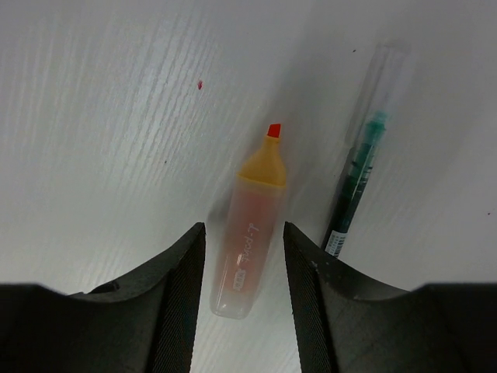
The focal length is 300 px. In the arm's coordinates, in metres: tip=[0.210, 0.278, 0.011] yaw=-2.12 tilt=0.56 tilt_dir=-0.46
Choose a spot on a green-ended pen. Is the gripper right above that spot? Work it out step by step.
Green-ended pen: pixel (390, 69)
Going straight down, the gripper lands at: (243, 229)
Gap right in the picture ≈ 0.064 m
Gap up in the picture ≈ 0.074 m
Picture right, in the arm's axes = (cos(yaw), sin(yaw)) = (cos(-2.12), sin(-2.12)) = (-0.522, -0.853)
Picture up, in the arm's axes = (-sin(yaw), cos(yaw)) = (0.853, -0.522)
Move = gap right × picture right + gap up × picture up = 0.064 × (-0.522, -0.853) + 0.074 × (0.853, -0.522) = (0.030, -0.093) m
Target = tip + move = (0.210, 0.278) + (0.030, -0.093) = (0.240, 0.185) m
Length of the move = √(0.030² + (-0.093)²) = 0.098 m
Lined up (within 0.02 m)? 0.098 ≥ 0.02, so no
